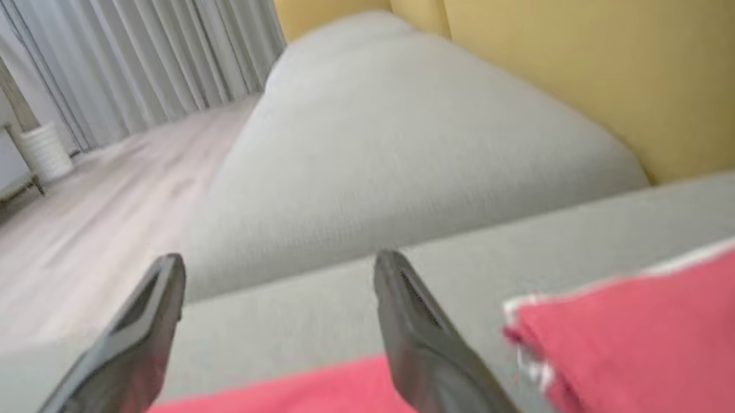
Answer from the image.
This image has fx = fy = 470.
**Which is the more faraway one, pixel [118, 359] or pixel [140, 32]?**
Looking at pixel [118, 359] and pixel [140, 32], the one further back is pixel [140, 32].

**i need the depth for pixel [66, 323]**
Looking through the camera, pixel [66, 323] is about 46.3in away.

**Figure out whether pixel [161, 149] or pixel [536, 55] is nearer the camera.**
Of pixel [161, 149] and pixel [536, 55], the one nearer the lens is pixel [536, 55].

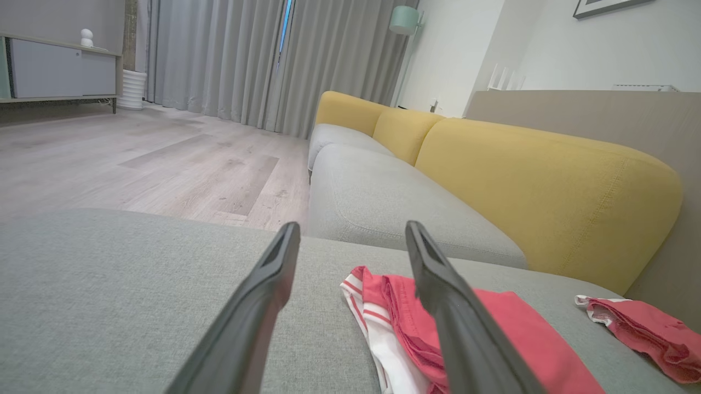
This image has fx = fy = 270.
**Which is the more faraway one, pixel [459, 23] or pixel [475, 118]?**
Looking at pixel [459, 23] and pixel [475, 118], the one further back is pixel [459, 23].

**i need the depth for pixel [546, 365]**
Looking through the camera, pixel [546, 365] is about 8.7in away.

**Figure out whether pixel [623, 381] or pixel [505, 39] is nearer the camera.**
Of pixel [623, 381] and pixel [505, 39], the one nearer the lens is pixel [623, 381].

